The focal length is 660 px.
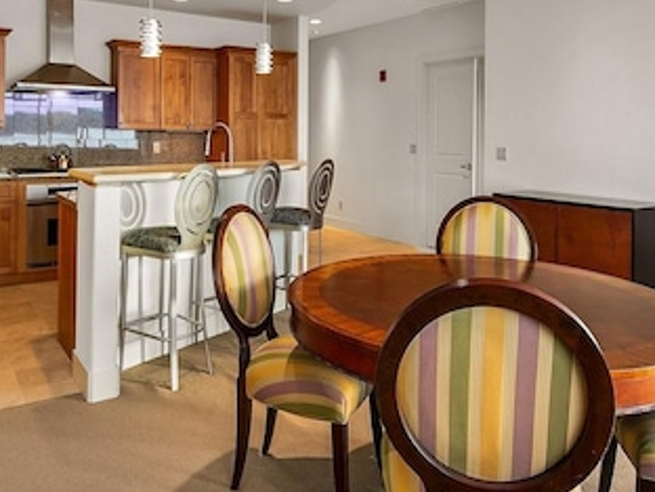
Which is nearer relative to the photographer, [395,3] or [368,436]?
[368,436]

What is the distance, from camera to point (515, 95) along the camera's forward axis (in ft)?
17.4

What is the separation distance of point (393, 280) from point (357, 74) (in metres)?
6.40

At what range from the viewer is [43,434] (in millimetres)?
2831

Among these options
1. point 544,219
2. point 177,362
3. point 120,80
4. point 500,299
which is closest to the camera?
point 500,299

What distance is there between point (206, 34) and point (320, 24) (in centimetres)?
176

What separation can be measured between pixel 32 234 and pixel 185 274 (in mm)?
2378

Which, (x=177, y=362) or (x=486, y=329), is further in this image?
(x=177, y=362)

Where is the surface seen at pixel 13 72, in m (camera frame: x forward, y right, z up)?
(5.72, -2.83, 1.56)

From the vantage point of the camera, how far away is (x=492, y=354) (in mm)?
1308

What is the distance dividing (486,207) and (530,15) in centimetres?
283

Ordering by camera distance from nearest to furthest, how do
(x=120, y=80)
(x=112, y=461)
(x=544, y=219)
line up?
1. (x=112, y=461)
2. (x=544, y=219)
3. (x=120, y=80)

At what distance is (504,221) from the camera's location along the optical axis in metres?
2.93

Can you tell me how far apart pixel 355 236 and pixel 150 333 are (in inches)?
191

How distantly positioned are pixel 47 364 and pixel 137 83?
335 cm

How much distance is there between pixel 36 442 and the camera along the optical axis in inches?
108

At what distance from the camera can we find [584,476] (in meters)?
1.29

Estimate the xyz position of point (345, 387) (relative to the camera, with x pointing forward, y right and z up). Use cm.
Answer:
(210, 5, -44)

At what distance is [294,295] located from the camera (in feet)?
6.98

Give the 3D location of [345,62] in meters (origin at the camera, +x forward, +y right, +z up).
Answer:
(8.50, 0.23, 2.42)

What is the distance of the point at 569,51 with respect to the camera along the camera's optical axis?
16.0ft

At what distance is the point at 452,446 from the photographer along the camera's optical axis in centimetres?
138

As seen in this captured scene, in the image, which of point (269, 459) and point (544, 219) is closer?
point (269, 459)
